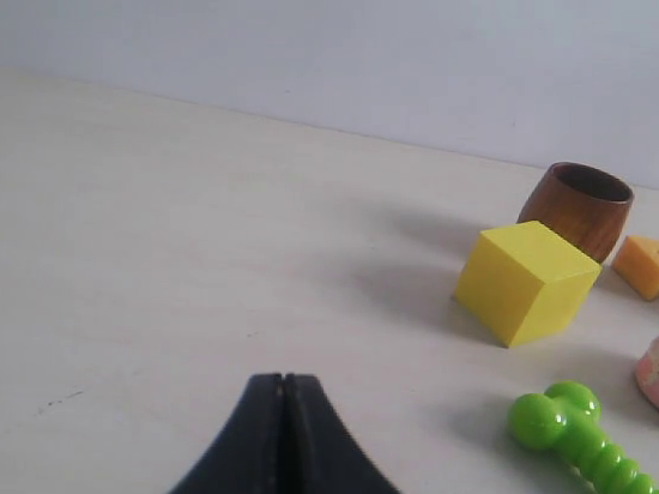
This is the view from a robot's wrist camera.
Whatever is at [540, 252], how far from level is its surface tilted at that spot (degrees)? 2
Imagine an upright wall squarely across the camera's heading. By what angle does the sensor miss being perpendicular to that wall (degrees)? 57
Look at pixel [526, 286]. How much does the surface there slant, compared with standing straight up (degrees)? 0
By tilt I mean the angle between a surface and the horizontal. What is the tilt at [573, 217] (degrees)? 82
